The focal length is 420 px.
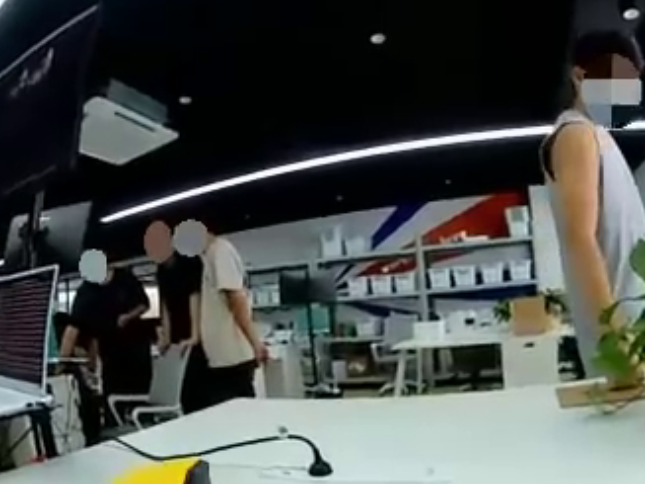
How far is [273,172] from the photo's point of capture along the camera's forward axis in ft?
14.143

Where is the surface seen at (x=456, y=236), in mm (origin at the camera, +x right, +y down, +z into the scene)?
(1679, -85, 5036)

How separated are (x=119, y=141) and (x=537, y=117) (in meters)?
3.929

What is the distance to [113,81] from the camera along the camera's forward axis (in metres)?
2.615

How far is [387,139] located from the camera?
404.2 cm

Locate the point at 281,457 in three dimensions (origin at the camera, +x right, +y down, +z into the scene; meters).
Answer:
(-0.092, 0.370, 0.663)

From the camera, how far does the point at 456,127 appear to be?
12.797 ft

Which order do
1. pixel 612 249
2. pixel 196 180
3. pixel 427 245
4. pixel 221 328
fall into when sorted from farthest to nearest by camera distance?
pixel 427 245 → pixel 196 180 → pixel 221 328 → pixel 612 249

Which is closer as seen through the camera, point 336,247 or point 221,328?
point 221,328

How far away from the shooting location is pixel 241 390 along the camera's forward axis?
6.609 feet

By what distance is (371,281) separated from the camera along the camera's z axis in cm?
526.3

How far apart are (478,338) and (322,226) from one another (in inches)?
129.61

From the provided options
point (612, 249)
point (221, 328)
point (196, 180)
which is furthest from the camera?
point (196, 180)

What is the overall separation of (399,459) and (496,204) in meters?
4.903

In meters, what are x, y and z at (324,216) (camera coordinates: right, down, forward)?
(0.022, -0.354, 5.791)

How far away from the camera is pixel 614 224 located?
903mm

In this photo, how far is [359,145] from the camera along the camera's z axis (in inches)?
160.19

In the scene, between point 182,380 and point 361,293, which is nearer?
point 182,380

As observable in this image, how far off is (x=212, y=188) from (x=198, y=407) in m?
2.906

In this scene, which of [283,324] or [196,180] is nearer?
[196,180]

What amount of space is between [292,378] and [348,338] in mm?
1171

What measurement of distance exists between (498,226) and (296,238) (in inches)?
105.87

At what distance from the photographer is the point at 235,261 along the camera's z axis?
2100 millimetres
